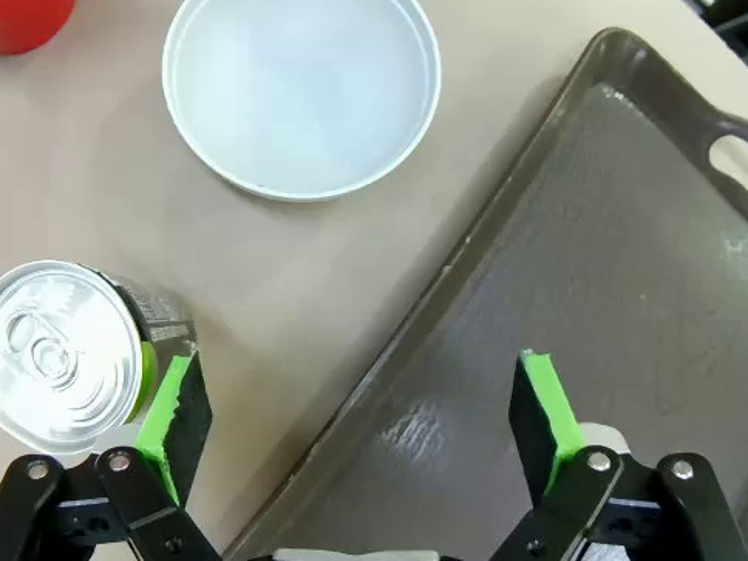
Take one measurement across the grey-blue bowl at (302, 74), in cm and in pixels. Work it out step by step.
Physical span ≈ 11.3 cm
Edges: (163, 73), (441, 73)
Span in the image = 441 - 163 = 278 px
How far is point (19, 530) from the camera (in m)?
0.07
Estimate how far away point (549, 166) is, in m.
0.28
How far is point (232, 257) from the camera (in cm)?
25.0
